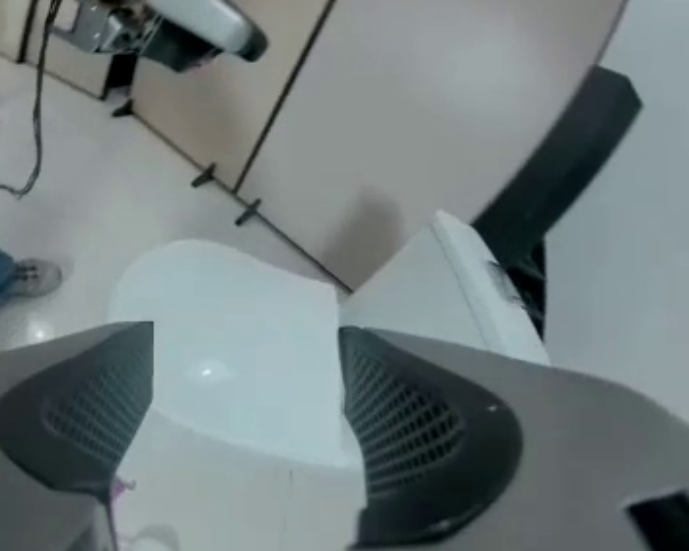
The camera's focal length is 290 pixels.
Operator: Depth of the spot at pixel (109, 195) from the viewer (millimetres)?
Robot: It's 874 mm away.
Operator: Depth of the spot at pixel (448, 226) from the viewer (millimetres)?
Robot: It's 523 mm away.
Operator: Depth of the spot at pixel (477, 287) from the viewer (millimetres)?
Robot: It's 434 mm away.
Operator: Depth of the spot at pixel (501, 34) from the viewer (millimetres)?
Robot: It's 758 mm away.
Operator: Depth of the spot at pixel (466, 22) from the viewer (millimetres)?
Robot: It's 758 mm away.
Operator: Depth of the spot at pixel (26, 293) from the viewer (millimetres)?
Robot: It's 509 mm away.
